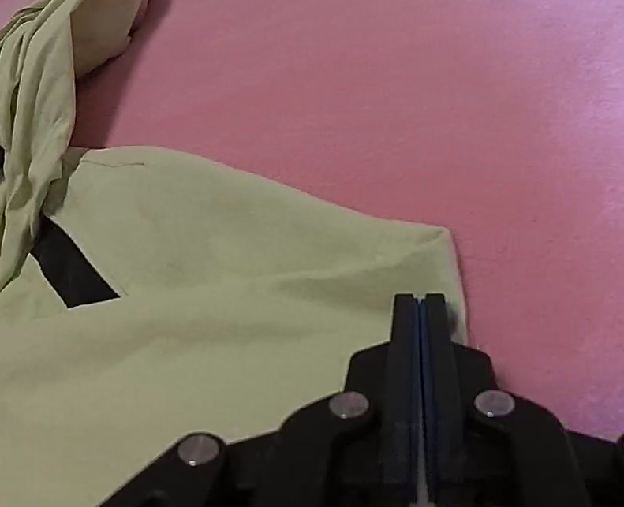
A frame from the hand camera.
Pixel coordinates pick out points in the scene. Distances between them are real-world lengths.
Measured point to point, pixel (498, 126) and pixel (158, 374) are 12.6cm apart.
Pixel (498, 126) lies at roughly 12.6cm from the camera.
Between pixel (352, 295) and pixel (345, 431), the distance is 5.2cm.
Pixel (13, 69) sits 20.6cm from the camera.
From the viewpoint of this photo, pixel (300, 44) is 18.3cm away.
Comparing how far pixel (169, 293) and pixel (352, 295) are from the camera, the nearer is pixel (352, 295).
